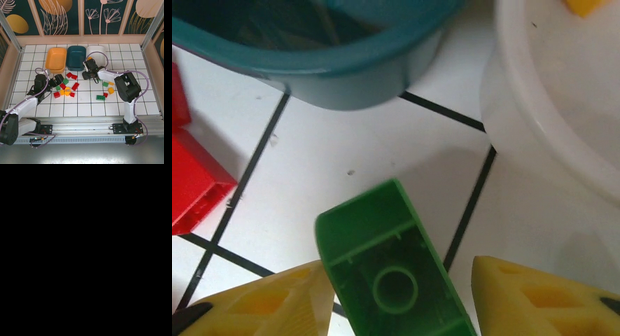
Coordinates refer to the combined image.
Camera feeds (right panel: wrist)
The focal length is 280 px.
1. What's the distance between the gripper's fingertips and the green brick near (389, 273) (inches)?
0.5 in
